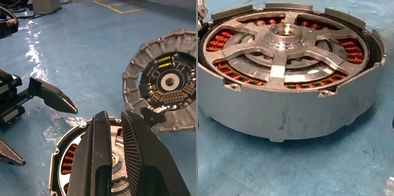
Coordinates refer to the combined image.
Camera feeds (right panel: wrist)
Q1. Give me the depth of the motor housing at x=278, y=111. No need to be exact. Tell me briefly.
A1. 12 centimeters.

Q2. How far does the spot at x=242, y=19 lie from the point of view of this shot? No need to be exact. Tell me briefly.
A2. Maybe 17 centimeters.

Q3. Would you say the spoked rotor at x=282, y=51 is behind the spot at x=270, y=194, depth-wise, from the camera's view? Reply YES or NO.
A3. YES

Q4. From the camera, how far is the spot at x=268, y=147? No need to be exact. Tell me briefly.
A4. Approximately 13 centimeters.

Q5. Please tell me the depth of the spot at x=375, y=145 as seen from the camera. No need to be exact. Tell me briefly.
A5. 14 centimeters or so.

